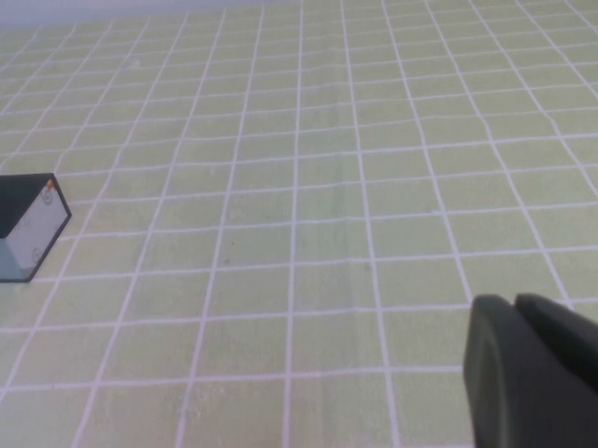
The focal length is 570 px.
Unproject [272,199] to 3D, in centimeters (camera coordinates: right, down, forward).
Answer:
(-1.7, -2.5, 38.9)

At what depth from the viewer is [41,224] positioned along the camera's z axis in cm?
36.5

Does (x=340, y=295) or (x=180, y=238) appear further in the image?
(x=180, y=238)

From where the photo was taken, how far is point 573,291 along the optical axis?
0.296 meters

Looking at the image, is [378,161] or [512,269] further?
[378,161]

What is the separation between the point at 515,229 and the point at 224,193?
0.193 m

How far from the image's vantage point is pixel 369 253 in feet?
1.101

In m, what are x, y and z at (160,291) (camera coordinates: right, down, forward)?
(-0.080, 0.032, 0.330)

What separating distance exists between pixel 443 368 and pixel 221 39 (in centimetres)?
49.4

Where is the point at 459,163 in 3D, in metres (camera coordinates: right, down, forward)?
(0.113, -0.050, 0.397)

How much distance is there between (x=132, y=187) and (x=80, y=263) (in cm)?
8.3

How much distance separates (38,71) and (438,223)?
19.55 inches

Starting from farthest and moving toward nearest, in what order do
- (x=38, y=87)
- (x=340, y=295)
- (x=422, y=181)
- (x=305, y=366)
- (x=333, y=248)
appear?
1. (x=38, y=87)
2. (x=422, y=181)
3. (x=333, y=248)
4. (x=340, y=295)
5. (x=305, y=366)

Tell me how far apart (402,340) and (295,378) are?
0.057 m

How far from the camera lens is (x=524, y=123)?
0.429m

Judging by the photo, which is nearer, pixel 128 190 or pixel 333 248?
pixel 333 248

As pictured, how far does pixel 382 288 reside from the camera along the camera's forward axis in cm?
31.2

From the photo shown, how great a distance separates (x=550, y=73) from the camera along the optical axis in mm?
488

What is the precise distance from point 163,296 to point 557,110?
32.6 cm

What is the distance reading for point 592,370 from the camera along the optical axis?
83 mm

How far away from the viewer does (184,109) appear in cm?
51.1

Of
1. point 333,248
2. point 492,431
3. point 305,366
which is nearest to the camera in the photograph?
point 492,431

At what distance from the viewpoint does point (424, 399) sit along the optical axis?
0.256 meters
